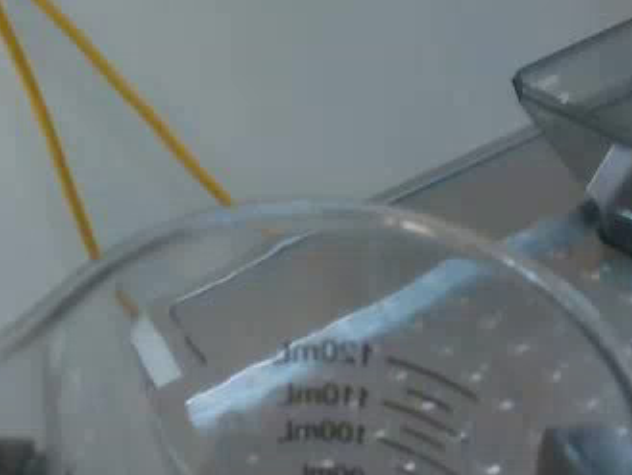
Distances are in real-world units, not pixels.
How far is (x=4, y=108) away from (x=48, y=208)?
9.9 cm

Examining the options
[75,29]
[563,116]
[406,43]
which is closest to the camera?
[563,116]

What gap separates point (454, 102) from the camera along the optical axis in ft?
4.01

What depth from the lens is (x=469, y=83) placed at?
1226mm

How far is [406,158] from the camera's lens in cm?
121.3

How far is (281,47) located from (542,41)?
31.2 centimetres

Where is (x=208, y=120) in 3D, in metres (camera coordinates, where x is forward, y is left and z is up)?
(1.093, 0.101, 0.110)

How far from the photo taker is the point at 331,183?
117.5cm

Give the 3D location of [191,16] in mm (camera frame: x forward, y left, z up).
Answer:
(1056, 113, 200)

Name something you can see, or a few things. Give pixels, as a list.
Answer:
- clear measuring glass (310,402)

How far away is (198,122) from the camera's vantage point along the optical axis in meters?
1.09

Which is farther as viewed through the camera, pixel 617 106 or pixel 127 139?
pixel 127 139

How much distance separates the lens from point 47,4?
987 millimetres

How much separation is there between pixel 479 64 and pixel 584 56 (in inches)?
34.13

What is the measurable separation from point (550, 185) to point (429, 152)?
2.612 feet

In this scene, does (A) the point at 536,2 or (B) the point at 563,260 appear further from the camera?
(A) the point at 536,2

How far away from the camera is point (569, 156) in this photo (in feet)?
1.23

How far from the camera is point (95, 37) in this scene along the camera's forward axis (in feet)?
3.35
